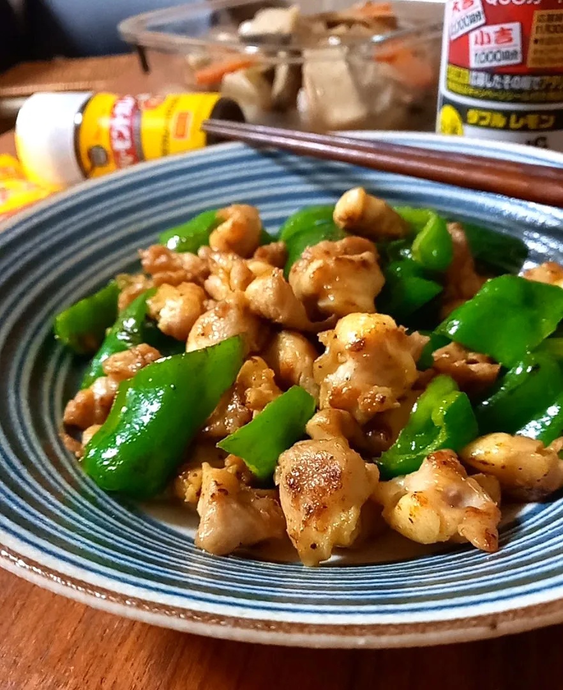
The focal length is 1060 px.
[request] For this image, is the green bell pepper slice at pixel (159, 419) less than 20 cm away from the camera? (yes/no)
[reply] no
[request] For this image, is the white cap of bottle at pixel (51, 137) less than 20 cm away from the camera? (yes/no)
[reply] no
[request] For this image, is the yellow seasoning container at pixel (111, 131) less than 31 cm away from the camera? (yes/no)
[reply] no
[request] For this image, is the browned chicken piece at pixel (322, 494) less than 12 cm away from the camera? (yes/no)
[reply] no
[request] For this image, is pixel (29, 386) less than 50 cm away from the camera? (yes/no)
[reply] yes
[request] For this image, is pixel (510, 390) less than 20 cm away from the camera? (yes/no)
[reply] no
